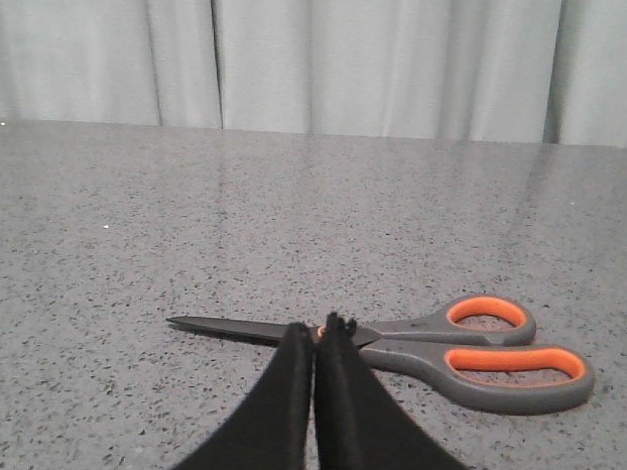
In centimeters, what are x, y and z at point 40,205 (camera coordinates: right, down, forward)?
(-20.7, -2.3, 38.2)

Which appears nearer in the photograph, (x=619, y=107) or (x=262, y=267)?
(x=262, y=267)

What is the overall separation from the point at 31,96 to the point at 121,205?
10.37 inches

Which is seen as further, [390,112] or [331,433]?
[390,112]

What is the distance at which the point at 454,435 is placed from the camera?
0.679ft

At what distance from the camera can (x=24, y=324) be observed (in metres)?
0.25

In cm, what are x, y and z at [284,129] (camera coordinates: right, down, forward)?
(-3.4, -12.6, 59.1)

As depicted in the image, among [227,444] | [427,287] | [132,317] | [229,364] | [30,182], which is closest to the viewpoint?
[227,444]

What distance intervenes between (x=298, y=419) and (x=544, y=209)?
40.8cm

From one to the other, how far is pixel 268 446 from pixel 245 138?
1.706 ft

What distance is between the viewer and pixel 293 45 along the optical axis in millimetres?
547

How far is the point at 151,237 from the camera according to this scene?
1.125 ft

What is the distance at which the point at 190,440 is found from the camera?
0.20m

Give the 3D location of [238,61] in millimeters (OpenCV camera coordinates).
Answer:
(-84, -194, 549)

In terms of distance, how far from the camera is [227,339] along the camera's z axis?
0.822ft

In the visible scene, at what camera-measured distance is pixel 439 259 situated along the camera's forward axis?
1.108 feet

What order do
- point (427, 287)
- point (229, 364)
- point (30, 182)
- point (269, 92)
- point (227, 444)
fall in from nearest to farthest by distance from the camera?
point (227, 444)
point (229, 364)
point (427, 287)
point (30, 182)
point (269, 92)

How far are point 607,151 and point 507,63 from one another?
168 mm

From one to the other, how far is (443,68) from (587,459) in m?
0.47

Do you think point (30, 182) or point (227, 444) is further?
point (30, 182)

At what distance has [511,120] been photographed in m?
0.60

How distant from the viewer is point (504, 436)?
20.8 centimetres

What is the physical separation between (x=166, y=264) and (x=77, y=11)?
1.138ft
